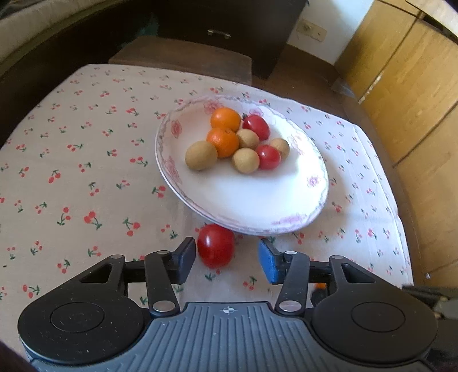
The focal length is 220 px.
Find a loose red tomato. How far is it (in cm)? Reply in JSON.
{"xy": [216, 245], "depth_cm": 14.8}
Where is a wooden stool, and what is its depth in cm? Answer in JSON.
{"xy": [183, 57], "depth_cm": 34.4}
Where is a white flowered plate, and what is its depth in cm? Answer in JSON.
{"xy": [249, 206], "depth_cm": 20.3}
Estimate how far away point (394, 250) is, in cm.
22.8
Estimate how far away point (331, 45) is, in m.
0.96
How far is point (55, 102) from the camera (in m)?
0.21
